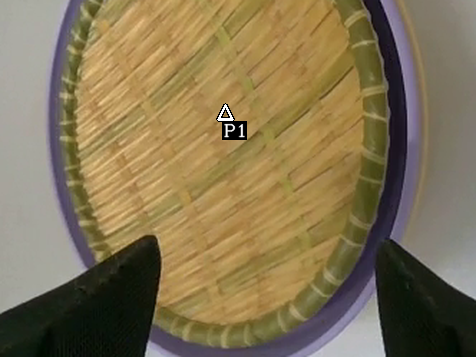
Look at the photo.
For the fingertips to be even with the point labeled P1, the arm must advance 8.6 centimeters.
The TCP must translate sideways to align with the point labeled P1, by 2.0 centimeters to the left.
